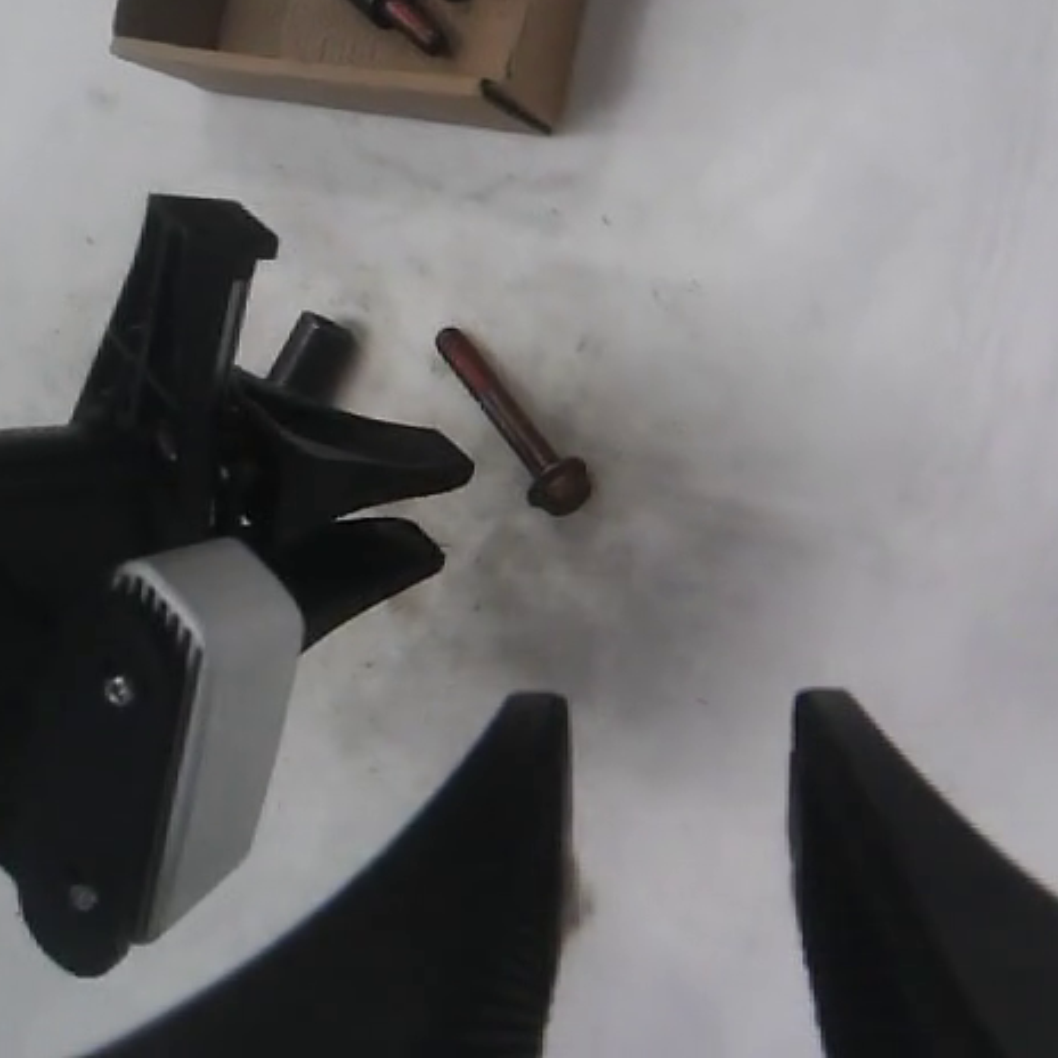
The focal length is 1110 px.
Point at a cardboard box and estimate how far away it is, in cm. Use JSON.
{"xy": [521, 67], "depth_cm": 32.4}
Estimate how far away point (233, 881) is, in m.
0.38
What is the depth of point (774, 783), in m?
0.31
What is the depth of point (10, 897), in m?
0.41
